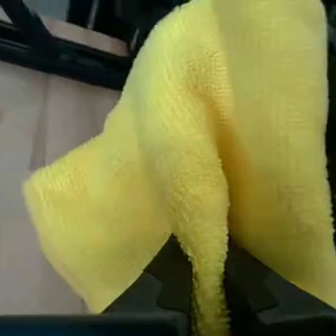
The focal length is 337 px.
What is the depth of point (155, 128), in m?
0.099
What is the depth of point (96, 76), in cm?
46.6
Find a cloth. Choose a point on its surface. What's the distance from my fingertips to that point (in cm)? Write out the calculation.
Where the fingertips would meet: pixel (201, 244), depth: about 10.9 cm
Cloth: pixel (221, 154), depth: about 9.9 cm
Forward = object depth - fingertip depth = 9.9 - 10.9 = -1.0 cm
Right of the fingertips: about 0.5 cm
Down from the fingertips: about -2.8 cm
Distance = sqrt(forward^2 + right^2 + down^2) = sqrt((-1.0)^2 + 0.5^2 + (-2.8)^2) = 3.0 cm
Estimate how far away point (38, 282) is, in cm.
24.1
